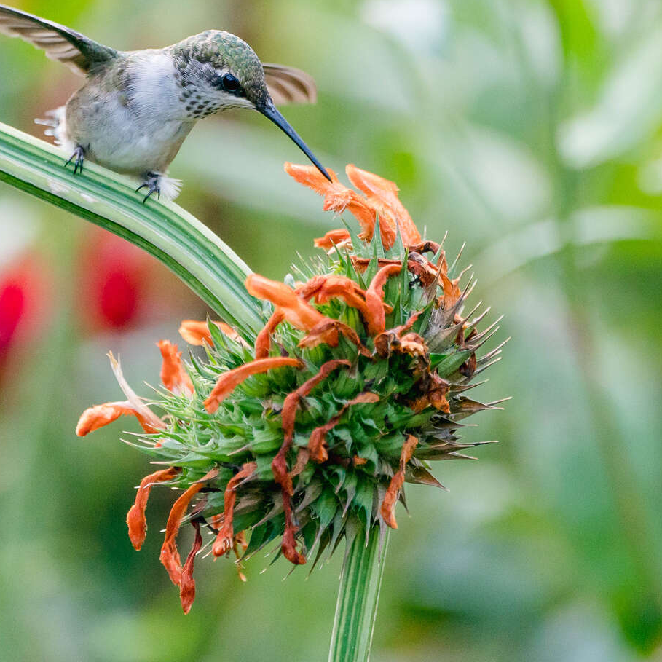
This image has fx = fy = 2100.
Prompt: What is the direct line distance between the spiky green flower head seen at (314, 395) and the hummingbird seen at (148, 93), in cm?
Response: Roughly 7.0 cm.

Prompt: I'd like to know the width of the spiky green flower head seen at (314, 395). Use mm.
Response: Roughly 67 mm.

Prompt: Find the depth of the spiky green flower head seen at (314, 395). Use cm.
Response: Roughly 33.6 cm.

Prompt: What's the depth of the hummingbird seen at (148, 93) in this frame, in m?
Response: Roughly 0.377 m.

